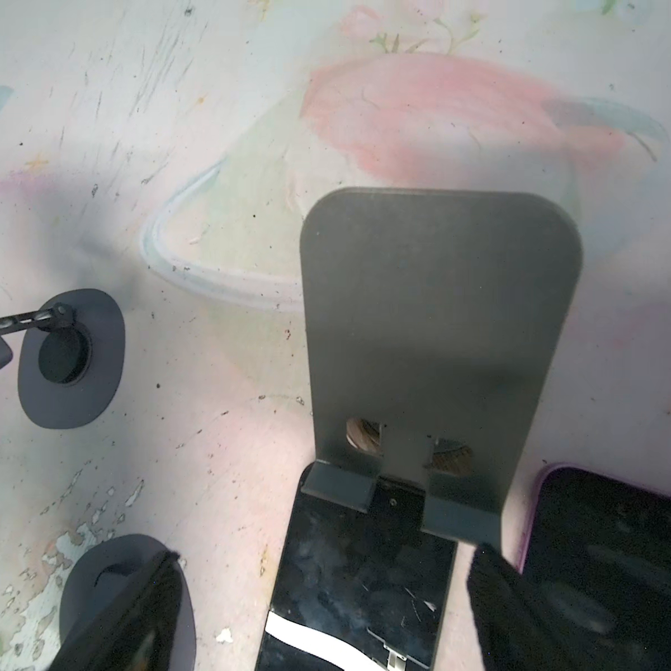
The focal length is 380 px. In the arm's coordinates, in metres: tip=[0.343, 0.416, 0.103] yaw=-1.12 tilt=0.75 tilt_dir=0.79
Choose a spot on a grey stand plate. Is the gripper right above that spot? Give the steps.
Grey stand plate: at (442, 275)
Where the gripper would land: (367, 513)
Error right in the image ~ 0.035 m
Error up in the image ~ 0.065 m
Image right, in the arm's axes = (cos(yaw), sin(yaw)) = (cos(-1.12), sin(-1.12)) = (0.436, -0.900)
Image up, in the arm's axes = (-sin(yaw), cos(yaw)) = (0.900, 0.436)
Move = error right * image right + error up * image up = 0.035 * (0.436, -0.900) + 0.065 * (0.900, 0.436) = (0.074, -0.003) m
Target = tip + move = (0.343, 0.416) + (0.074, -0.003) = (0.417, 0.413) m
Distance to move = sqrt(0.074**2 + (-0.003)**2) = 0.074 m
Lined up (within 0.02 m)? 0.074 >= 0.02, so no
